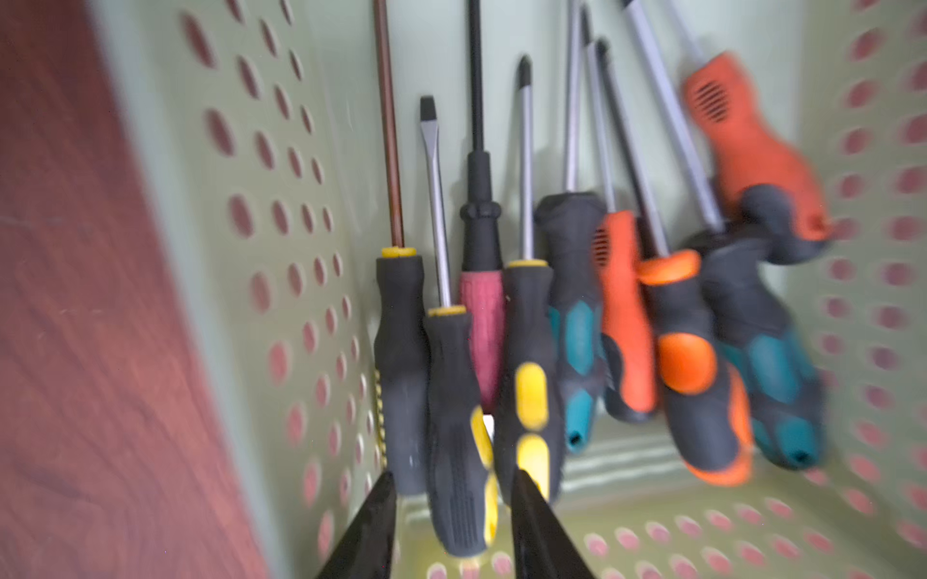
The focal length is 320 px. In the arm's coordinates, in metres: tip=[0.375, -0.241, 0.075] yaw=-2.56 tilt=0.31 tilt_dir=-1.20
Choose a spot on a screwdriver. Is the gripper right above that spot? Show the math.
Screwdriver: at (461, 477)
Going straight down, the gripper lands at: (454, 441)
Gap right in the picture ≈ 0.002 m
Gap up in the picture ≈ -0.011 m
Picture right, in the arm's axes = (cos(yaw), sin(yaw)) = (cos(-2.56), sin(-2.56)) = (-0.836, -0.549)
Picture up, in the arm's axes = (-sin(yaw), cos(yaw)) = (0.549, -0.836)
Move = gap right · picture right + gap up · picture up = 0.002 · (-0.836, -0.549) + (-0.011) · (0.549, -0.836) = (-0.008, 0.008) m
Goal = tip + move = (0.375, -0.241) + (-0.008, 0.008) = (0.367, -0.233) m
Distance to move = √((-0.008)² + 0.008²) = 0.011 m
Lined up (within 0.02 m)? 0.011 < 0.02, so yes
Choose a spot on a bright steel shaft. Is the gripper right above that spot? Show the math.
Bright steel shaft: at (674, 115)
Going straight down, the gripper lands at: (454, 441)
Gap right in the picture ≈ 0.092 m
Gap up in the picture ≈ 0.111 m
Picture right, in the arm's axes = (cos(yaw), sin(yaw)) = (cos(-2.56), sin(-2.56)) = (-0.836, -0.549)
Picture up, in the arm's axes = (-sin(yaw), cos(yaw)) = (0.549, -0.836)
Move = gap right · picture right + gap up · picture up = 0.092 · (-0.836, -0.549) + 0.111 · (0.549, -0.836) = (-0.016, -0.143) m
Goal = tip + move = (0.375, -0.241) + (-0.016, -0.143) = (0.359, -0.384) m
Distance to move = √((-0.016)² + (-0.143)²) = 0.144 m
Lined up (within 0.02 m)? 0.144 ≥ 0.02, so no
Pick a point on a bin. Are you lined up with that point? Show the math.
Bin: at (828, 51)
Going straight down, the gripper lands at: (454, 441)
Gap right in the picture ≈ 0.151 m
Gap up in the picture ≈ 0.134 m
Picture right, in the arm's axes = (cos(yaw), sin(yaw)) = (cos(-2.56), sin(-2.56)) = (-0.836, -0.549)
Picture up, in the arm's axes = (-sin(yaw), cos(yaw)) = (0.549, -0.836)
Move = gap right · picture right + gap up · picture up = 0.151 · (-0.836, -0.549) + 0.134 · (0.549, -0.836) = (-0.053, -0.195) m
Goal = tip + move = (0.375, -0.241) + (-0.053, -0.195) = (0.322, -0.436) m
Distance to move = √((-0.053)² + (-0.195)²) = 0.202 m
Lined up (within 0.02 m)? 0.202 ≥ 0.02, so no
